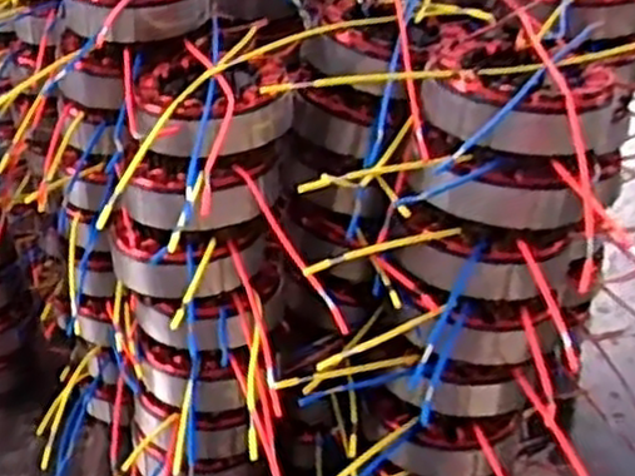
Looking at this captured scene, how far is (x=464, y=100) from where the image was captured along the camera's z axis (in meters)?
0.463

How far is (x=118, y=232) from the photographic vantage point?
0.493 metres

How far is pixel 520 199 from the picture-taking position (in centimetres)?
48.1

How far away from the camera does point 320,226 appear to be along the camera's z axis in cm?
56.6

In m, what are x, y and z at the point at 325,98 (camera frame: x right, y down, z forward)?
(0.002, -0.082, 0.538)

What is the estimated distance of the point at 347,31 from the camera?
1.726ft

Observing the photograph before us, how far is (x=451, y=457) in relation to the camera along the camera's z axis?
541 millimetres

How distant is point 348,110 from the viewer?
530 millimetres

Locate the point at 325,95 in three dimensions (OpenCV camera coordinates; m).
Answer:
(0.002, -0.084, 0.539)

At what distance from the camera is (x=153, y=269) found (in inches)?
19.39

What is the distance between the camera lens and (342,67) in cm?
53.3

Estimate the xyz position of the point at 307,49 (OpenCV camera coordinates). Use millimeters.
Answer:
(-8, -113, 549)
